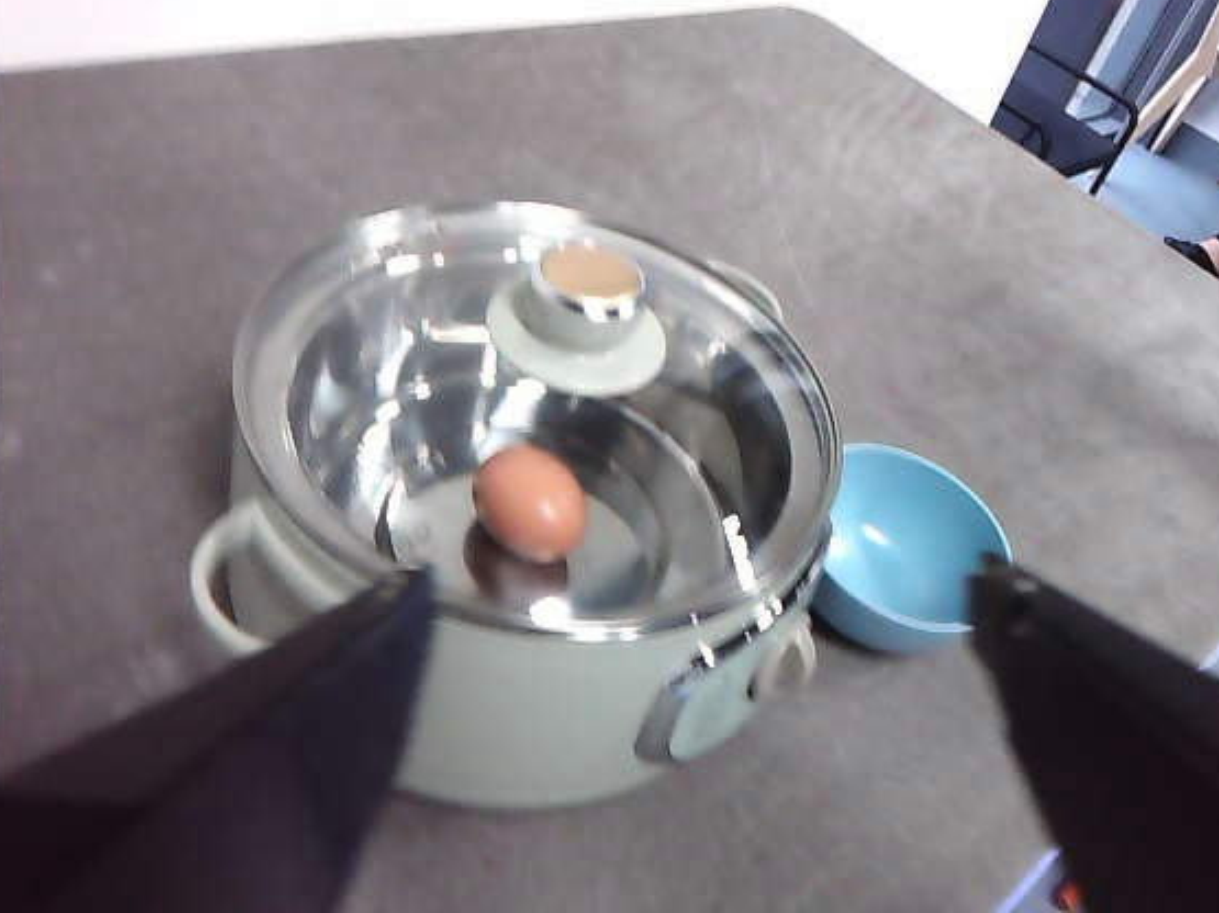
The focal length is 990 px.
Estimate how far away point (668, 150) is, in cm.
84.9
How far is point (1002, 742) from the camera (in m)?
0.499
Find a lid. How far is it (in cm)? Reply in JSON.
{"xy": [442, 336], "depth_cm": 45.7}
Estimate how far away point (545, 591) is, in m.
0.453
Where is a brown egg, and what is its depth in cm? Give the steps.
Position in the image: (530, 501)
Edges: (487, 458), (574, 545)
Size in the image = √((574 - 487)² + (545 - 458)²) = 123 px
Actual size ≈ 5.4 cm
Distance = focal length × actual size / size in the image = 990 × 5.4 / 123 = 43.5 cm
